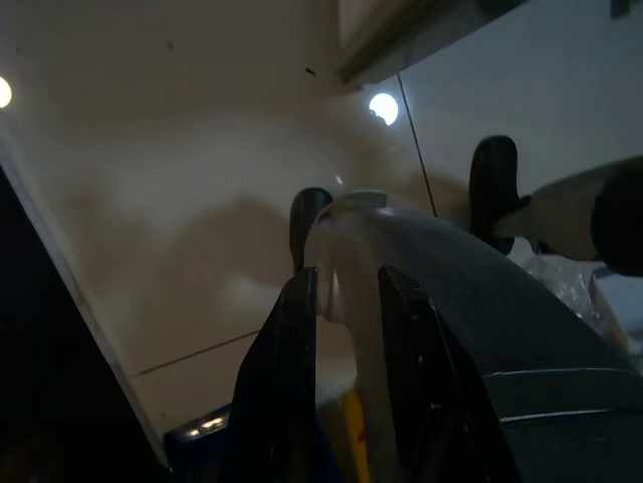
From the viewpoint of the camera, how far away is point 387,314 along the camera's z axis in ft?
0.346

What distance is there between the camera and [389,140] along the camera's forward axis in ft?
2.038

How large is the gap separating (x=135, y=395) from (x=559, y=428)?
66.6 centimetres

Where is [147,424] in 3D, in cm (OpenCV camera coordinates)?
(-28.2, 29.3, 65.1)

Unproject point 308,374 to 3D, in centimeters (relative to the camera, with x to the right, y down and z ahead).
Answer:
(-0.3, 2.5, 7.6)

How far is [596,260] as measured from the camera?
1.356ft

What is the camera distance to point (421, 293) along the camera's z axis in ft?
0.318

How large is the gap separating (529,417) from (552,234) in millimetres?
411

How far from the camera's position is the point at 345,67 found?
57.2cm

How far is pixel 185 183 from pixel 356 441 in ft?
1.594

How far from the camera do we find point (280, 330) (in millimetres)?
82

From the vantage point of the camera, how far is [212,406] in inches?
26.19

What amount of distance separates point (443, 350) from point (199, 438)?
703mm

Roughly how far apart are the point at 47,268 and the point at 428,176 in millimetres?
576

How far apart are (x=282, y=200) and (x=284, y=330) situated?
1.770 ft

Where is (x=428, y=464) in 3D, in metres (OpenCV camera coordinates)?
(0.020, 0.044, 0.080)

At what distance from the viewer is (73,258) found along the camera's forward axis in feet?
1.902

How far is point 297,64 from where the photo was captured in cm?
57.2
